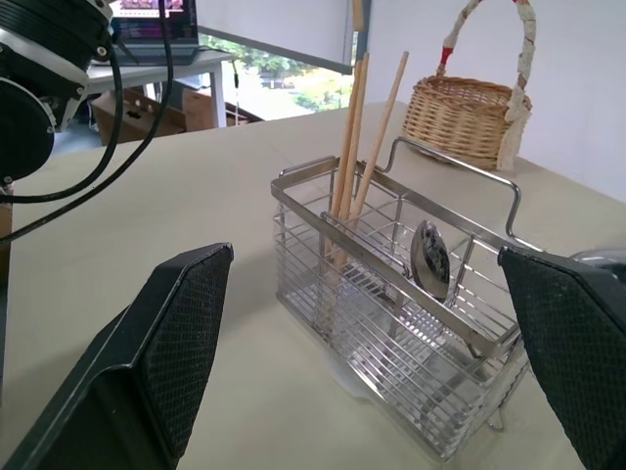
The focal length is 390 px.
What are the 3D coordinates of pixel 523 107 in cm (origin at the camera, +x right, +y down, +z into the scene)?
(37.0, -22.2, 65.7)

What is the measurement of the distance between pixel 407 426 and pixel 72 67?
329mm

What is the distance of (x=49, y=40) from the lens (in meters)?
0.221

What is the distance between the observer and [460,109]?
660 millimetres

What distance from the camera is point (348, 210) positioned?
32.2 centimetres

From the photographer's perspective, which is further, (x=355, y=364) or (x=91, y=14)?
(x=355, y=364)

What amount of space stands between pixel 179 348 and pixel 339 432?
0.257 m

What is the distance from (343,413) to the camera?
298 mm

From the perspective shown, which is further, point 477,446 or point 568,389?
point 477,446

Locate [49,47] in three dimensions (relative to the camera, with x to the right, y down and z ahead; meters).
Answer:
(-0.152, -0.110, 0.222)

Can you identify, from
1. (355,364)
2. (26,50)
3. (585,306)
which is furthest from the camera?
(355,364)

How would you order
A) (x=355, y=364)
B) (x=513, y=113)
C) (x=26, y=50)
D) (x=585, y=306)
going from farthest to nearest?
(x=513, y=113)
(x=355, y=364)
(x=26, y=50)
(x=585, y=306)

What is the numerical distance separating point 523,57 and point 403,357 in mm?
608

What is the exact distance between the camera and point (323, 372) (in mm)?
327

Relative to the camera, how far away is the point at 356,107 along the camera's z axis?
1.046ft

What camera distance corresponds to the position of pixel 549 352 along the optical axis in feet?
0.261

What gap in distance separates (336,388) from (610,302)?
0.276 m

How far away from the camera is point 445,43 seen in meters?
0.688

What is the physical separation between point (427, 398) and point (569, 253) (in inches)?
13.16

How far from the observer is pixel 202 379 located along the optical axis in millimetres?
79

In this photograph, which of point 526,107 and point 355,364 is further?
point 526,107

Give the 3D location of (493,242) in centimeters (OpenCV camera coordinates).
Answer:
(13.4, 0.5, 27.8)

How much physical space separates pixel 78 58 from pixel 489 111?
0.627 m
